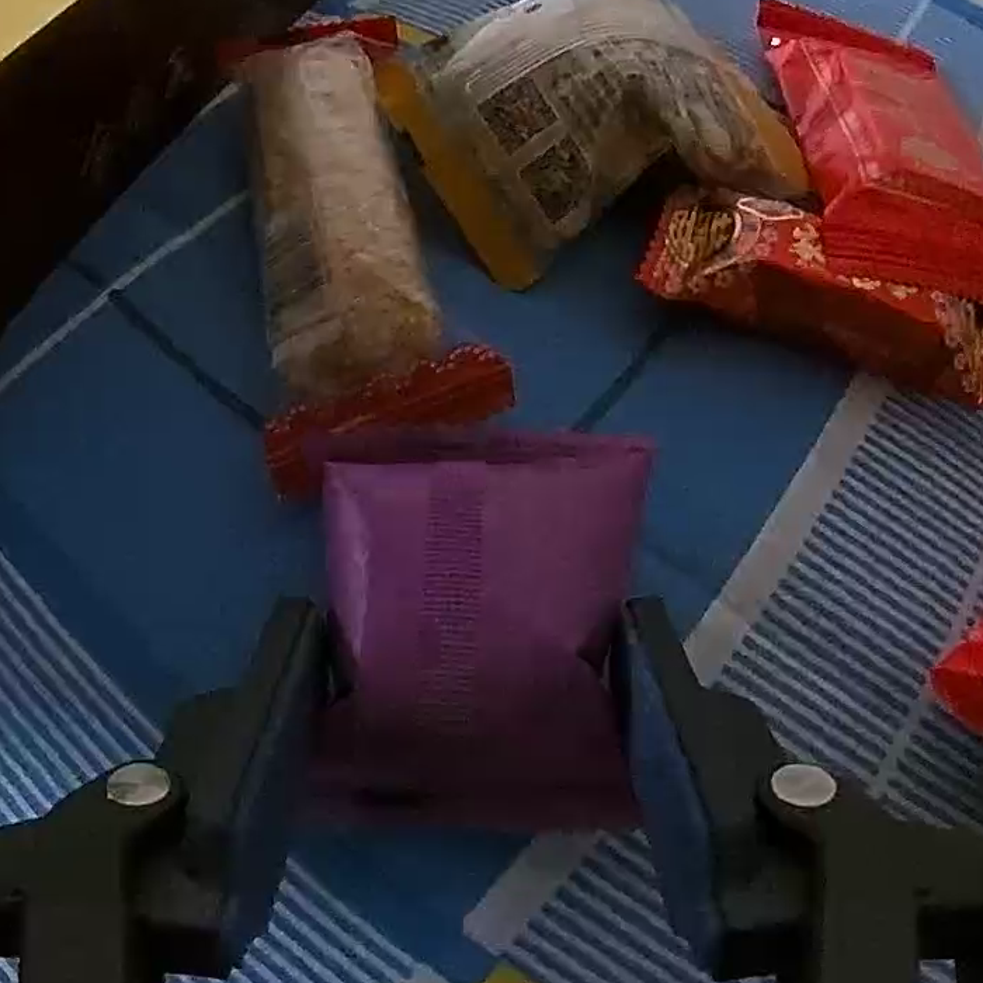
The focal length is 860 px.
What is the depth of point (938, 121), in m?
0.186
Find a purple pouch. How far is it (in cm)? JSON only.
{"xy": [482, 559], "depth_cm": 9.8}
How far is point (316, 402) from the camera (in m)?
0.143
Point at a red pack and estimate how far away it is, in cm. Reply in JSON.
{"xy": [910, 191], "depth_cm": 16.1}
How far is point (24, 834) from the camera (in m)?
0.067
